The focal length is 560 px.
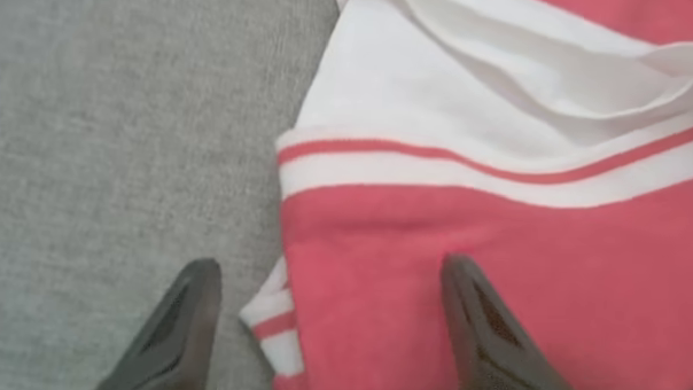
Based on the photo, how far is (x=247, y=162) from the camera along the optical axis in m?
0.130

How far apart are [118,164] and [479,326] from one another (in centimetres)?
8.1

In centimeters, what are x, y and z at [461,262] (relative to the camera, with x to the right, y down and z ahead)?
(2.1, 1.2, 10.2)

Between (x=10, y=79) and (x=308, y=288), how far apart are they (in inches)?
3.20

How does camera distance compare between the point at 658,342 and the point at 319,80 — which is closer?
the point at 658,342

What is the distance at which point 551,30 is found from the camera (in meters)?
0.162

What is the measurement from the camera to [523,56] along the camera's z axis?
0.161 metres

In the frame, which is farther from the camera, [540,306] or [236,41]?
[236,41]

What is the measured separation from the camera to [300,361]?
10.3 centimetres

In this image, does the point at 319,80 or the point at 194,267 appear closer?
the point at 194,267

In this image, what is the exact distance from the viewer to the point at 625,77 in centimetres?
16.1

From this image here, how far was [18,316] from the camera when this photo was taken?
0.315 ft

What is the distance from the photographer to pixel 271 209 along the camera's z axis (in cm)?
12.5

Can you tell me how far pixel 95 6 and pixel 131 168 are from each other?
5.2 cm

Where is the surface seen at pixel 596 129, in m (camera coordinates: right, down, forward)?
(0.068, -0.018, 0.156)

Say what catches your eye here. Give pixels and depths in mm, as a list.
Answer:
- folded white sleeve (569, 67): 161 mm
- garment (683, 287): 129 mm

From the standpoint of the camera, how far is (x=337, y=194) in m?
0.117
